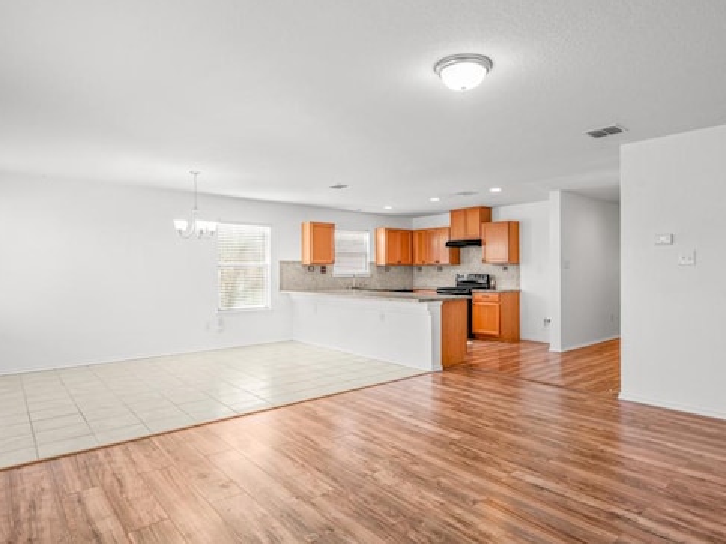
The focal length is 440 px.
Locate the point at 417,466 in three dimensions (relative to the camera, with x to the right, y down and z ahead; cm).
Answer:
(36, 124, 284)

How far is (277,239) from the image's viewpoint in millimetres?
7941

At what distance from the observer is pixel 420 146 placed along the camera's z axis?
4.16m

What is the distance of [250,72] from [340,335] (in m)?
4.85

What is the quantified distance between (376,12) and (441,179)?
3755mm

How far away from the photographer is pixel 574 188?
6167 mm

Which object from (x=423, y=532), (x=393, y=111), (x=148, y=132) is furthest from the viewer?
(x=148, y=132)

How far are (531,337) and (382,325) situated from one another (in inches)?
123

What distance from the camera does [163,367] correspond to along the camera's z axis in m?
6.02

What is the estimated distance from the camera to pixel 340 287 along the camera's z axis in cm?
883

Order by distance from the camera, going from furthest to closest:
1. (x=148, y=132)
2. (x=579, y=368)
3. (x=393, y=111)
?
(x=579, y=368), (x=148, y=132), (x=393, y=111)

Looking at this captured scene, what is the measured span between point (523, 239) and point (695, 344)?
4.35 meters

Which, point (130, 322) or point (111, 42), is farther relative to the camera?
point (130, 322)

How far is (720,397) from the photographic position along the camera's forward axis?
11.3ft

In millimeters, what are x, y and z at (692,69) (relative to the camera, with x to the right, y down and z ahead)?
(1957, -1201, 2449)

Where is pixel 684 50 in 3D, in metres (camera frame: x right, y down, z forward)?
(1.74, -1.20, 2.23)

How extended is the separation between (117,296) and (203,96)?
4340mm

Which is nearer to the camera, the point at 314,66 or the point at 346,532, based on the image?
the point at 346,532

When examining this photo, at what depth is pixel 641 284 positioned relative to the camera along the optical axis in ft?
12.8

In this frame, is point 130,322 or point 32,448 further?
point 130,322

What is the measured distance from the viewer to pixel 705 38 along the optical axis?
2102 mm

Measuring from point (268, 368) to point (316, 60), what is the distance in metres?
4.19

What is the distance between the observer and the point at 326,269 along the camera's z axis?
863 cm
